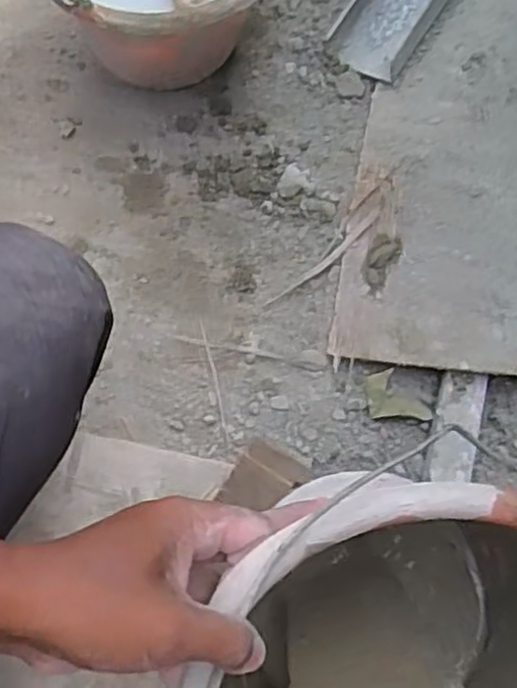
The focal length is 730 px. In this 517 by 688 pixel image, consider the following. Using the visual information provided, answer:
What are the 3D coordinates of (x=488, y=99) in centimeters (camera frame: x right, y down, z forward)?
(21.3, -23.0, 69.6)

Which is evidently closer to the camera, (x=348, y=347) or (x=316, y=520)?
(x=316, y=520)

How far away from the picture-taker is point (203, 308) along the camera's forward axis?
0.667 metres

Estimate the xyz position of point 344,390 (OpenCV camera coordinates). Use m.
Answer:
(0.073, 0.040, 0.649)

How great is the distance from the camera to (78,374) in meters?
0.426

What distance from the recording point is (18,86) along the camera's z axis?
71.1 centimetres

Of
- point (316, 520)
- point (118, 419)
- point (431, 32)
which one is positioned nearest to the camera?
point (316, 520)

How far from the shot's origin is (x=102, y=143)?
2.288ft

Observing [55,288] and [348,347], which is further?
[348,347]

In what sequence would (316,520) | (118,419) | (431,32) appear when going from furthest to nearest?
(431,32)
(118,419)
(316,520)

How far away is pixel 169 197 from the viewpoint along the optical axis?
68.8cm

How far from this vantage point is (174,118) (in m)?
0.707

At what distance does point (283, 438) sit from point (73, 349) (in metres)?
0.268

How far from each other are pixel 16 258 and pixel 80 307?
4.8 cm

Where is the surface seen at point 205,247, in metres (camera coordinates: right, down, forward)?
(-0.051, -0.092, 0.683)

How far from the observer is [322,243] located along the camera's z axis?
688 millimetres

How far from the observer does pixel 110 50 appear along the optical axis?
63.3 centimetres

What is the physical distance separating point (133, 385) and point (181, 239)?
146mm

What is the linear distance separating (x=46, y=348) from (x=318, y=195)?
380 millimetres

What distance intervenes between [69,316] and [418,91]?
1.523 feet

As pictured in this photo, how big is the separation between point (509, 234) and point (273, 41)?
1.010ft

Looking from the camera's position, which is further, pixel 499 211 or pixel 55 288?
pixel 499 211

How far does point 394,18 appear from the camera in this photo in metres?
0.743
